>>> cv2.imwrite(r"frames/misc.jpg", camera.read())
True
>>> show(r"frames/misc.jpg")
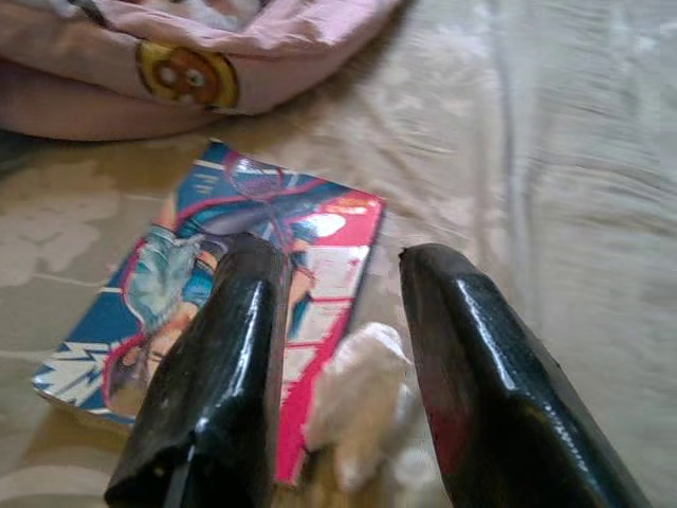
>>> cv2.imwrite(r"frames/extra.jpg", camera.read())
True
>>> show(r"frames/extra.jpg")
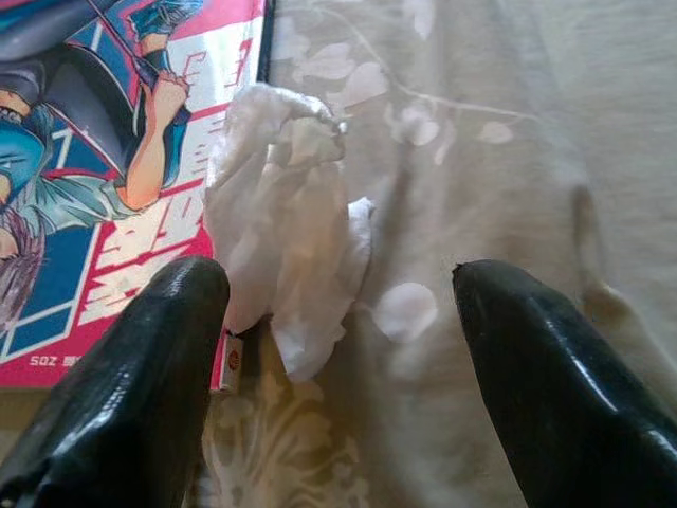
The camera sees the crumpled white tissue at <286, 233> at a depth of 11.8 cm.
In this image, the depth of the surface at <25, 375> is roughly 13.1 cm.
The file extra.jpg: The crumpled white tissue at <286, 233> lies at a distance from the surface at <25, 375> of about 9.3 cm.
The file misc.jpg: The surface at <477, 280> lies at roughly 7.4 cm from the camera.
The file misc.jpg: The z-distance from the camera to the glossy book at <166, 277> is 27.1 cm.
